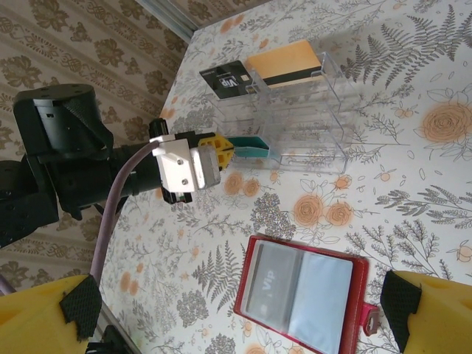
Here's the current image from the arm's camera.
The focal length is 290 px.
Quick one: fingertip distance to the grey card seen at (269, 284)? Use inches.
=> 10.9 inches.
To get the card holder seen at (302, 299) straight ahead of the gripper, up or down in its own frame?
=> Down.
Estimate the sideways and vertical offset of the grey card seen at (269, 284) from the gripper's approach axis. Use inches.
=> 1.5 inches right, 7.7 inches down.
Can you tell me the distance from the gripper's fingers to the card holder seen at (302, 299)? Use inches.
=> 10.1 inches.
